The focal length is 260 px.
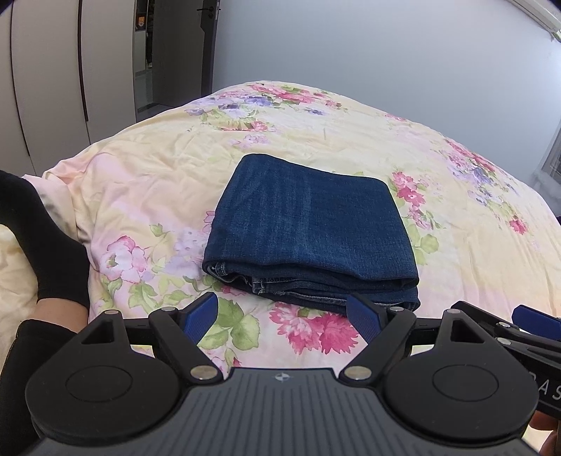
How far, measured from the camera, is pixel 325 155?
0.52 meters

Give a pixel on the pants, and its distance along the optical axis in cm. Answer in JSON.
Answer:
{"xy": [309, 228], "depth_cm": 32.3}

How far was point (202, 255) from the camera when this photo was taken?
0.31 meters

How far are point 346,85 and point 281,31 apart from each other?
730mm

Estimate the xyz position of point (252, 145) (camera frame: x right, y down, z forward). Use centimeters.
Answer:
(-6.0, -17.8, 50.1)

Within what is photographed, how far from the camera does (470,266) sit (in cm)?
36.3

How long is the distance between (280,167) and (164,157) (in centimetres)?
21.8

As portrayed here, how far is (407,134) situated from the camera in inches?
29.48

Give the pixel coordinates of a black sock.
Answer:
(42, 246)

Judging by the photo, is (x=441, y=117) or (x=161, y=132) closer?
(x=161, y=132)

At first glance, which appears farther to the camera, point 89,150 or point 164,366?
point 89,150

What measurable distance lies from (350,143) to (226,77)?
82.47 inches

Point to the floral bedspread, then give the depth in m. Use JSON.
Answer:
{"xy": [147, 182], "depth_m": 0.370}

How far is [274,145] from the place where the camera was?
51.5cm

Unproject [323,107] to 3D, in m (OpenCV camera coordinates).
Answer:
(0.139, -0.424, 0.792)

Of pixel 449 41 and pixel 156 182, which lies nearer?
pixel 156 182

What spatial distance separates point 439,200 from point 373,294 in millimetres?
339

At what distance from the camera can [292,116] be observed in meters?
0.67

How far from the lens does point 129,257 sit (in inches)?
10.90

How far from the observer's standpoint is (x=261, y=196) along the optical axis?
1.100 ft
